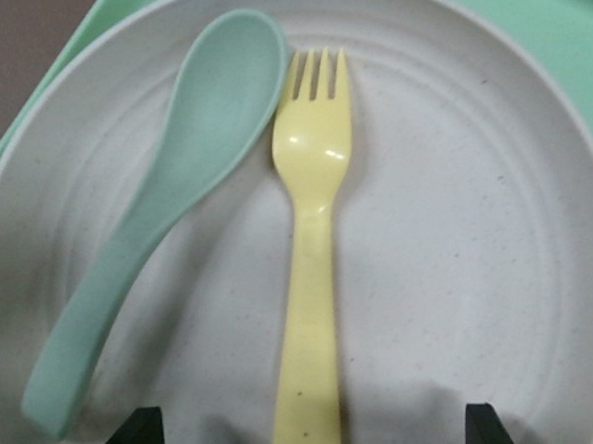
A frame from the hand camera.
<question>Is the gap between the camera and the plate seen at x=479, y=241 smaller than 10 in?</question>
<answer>Yep</answer>
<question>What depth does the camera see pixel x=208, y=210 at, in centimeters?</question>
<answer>18.5</answer>
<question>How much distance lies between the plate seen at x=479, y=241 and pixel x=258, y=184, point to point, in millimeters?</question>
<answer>78</answer>
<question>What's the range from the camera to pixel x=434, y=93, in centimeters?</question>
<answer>17.1</answer>
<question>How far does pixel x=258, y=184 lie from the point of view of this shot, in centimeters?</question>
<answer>18.3</answer>
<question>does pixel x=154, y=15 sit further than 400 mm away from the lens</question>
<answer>Nope</answer>
